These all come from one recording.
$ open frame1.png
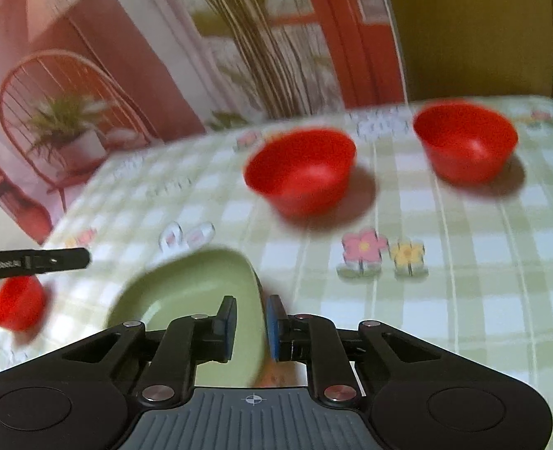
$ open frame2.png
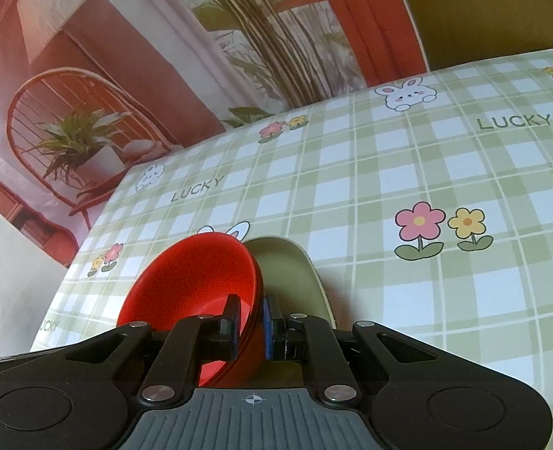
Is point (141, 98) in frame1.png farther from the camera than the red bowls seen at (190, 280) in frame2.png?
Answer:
yes
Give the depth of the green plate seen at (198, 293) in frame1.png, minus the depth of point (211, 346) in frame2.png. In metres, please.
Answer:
0.189 m
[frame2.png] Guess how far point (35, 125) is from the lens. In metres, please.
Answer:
~0.540 m
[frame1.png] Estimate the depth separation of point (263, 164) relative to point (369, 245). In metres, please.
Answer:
~0.073 m
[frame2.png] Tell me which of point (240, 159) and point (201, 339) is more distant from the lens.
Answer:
point (240, 159)
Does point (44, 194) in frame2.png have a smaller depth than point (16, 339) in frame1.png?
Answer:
no
